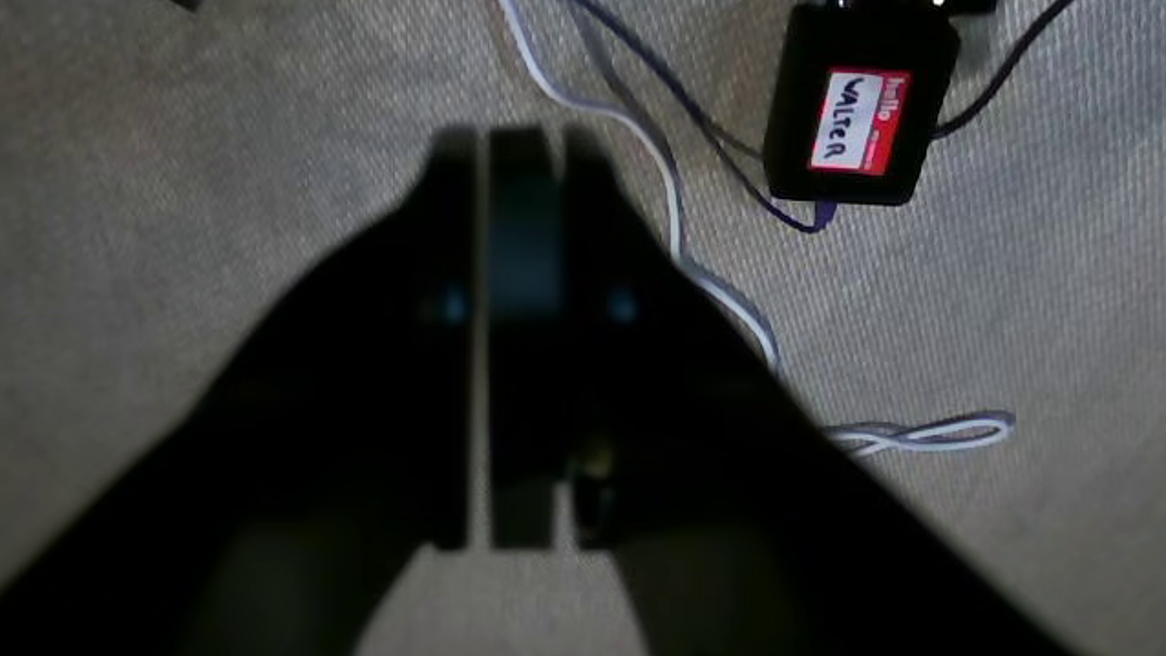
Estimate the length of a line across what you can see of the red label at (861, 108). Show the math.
True span ~ 7.2 cm
Endpoints: (844, 171), (872, 69)
Span in pixels = sqrt((872 - 844)**2 + (171 - 69)**2) = 106 px
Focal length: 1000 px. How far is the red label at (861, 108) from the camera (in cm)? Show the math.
Depth = focal length * true span / span in pixels = 1000 * 7.2 / 106 = 67.9 cm
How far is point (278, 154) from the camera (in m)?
0.797
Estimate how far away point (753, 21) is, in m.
0.693
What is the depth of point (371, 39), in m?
0.730
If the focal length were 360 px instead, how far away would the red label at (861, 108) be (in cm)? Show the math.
Depth = focal length * true span / span in pixels = 360 * 7.2 / 106 = 24.5 cm
